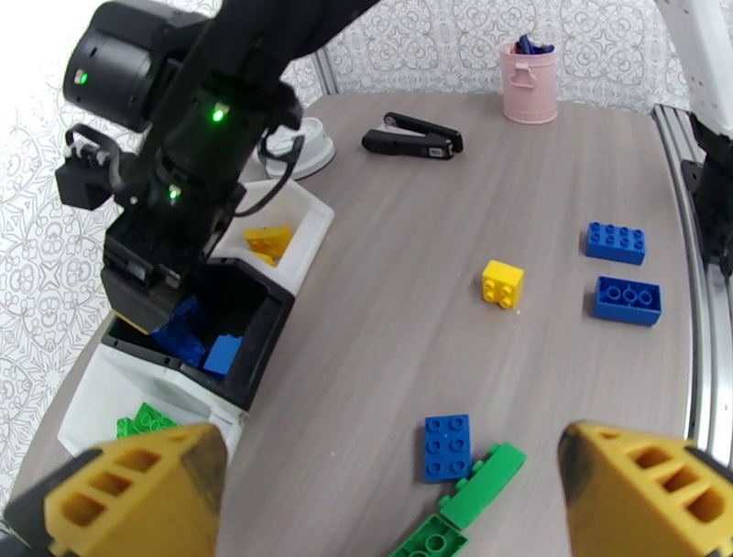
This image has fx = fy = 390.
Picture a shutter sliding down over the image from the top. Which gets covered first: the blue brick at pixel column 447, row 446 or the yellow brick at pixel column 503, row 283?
the yellow brick
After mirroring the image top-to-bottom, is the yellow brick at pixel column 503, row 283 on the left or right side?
right
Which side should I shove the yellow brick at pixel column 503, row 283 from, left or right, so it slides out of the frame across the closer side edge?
left
